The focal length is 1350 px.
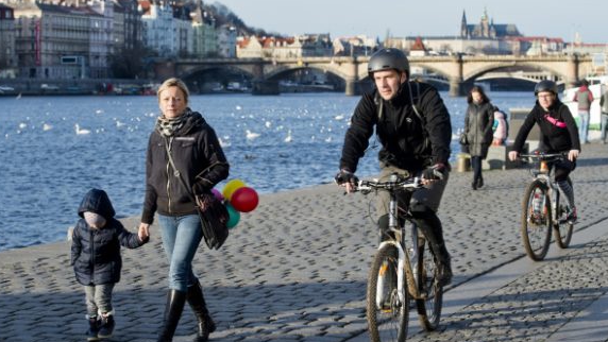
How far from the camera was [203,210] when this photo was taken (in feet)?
21.8

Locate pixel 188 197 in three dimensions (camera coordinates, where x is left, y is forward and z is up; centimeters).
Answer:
(57, 668, -13)

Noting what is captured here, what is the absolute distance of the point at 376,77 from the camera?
6738 mm

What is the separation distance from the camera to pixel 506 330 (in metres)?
7.22

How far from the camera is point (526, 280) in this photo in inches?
357

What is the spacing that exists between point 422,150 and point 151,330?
1.75 meters

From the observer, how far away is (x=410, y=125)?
6899 mm

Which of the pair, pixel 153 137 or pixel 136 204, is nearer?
pixel 153 137

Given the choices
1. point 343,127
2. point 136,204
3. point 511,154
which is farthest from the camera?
point 343,127

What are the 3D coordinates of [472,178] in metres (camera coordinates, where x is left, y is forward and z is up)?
(-2.37, 18.94, -0.11)

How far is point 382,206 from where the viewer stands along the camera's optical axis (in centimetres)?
688

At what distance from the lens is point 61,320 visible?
7.55 metres

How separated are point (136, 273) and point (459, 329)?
293 cm

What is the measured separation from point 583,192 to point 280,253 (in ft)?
22.5

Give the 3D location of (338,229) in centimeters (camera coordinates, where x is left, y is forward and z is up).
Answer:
(-32, 1245, -55)

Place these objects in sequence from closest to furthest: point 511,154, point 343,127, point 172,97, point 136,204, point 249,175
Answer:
point 172,97
point 511,154
point 136,204
point 249,175
point 343,127

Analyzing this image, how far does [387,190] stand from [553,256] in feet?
13.4

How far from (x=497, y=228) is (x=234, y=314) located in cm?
524

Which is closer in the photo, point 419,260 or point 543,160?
point 419,260

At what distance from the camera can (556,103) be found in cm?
1055

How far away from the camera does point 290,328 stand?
23.9ft

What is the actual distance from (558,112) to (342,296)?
3021 mm

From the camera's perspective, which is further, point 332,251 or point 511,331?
point 332,251
